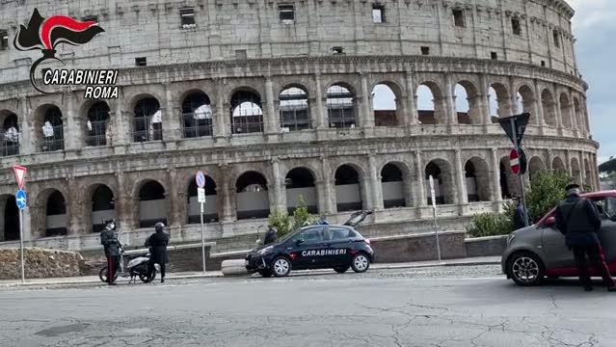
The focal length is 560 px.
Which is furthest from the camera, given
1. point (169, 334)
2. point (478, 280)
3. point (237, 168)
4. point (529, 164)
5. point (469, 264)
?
point (529, 164)

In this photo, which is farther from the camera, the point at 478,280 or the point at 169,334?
the point at 478,280

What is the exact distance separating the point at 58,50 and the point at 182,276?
20.1 metres

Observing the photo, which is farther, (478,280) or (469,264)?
(469,264)

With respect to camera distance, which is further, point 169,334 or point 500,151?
point 500,151

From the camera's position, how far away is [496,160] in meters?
33.8

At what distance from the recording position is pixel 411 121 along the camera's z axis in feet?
106

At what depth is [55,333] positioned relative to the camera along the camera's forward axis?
730cm

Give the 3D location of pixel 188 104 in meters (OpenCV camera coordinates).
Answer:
(-6.89, -3.97, 32.56)

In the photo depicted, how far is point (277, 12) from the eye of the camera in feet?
103

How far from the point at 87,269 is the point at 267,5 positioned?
18281 millimetres

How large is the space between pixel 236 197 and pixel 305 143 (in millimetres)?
4935

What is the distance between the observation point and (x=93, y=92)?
30500mm

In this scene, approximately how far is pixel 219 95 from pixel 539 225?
920 inches

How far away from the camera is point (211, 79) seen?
30.8m

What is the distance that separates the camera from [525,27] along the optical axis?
122ft

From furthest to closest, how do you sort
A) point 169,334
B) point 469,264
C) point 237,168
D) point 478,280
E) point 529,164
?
point 529,164
point 237,168
point 469,264
point 478,280
point 169,334

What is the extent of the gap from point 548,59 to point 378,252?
26.5m

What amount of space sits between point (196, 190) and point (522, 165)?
22.6 m

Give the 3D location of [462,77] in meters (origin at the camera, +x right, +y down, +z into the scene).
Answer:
(9.23, -5.74, 33.78)

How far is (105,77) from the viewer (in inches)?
1197

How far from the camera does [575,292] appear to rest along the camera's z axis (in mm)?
8703

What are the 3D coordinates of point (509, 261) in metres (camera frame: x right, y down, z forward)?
(3.50, 1.53, 9.80)
